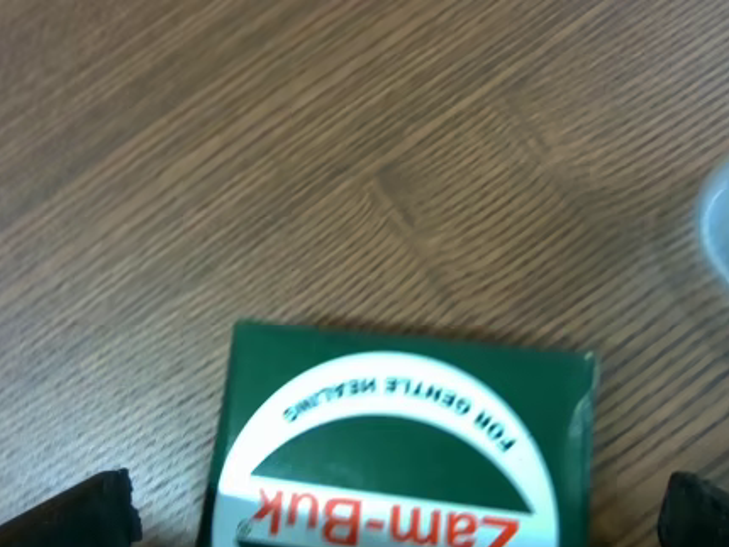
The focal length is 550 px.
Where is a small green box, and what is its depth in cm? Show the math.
Location: (397, 500)
Edge pixels: (212, 465), (588, 483)
Apparent size = √((588 − 212)² + (483 − 465)²) = 376 px
True size ≈ 6.4 cm
Depth = focal length × true size / apparent size = 550 × 6.4 / 376 = 9.4 cm
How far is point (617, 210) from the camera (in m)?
0.125
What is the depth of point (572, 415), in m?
0.093
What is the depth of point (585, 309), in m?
0.121
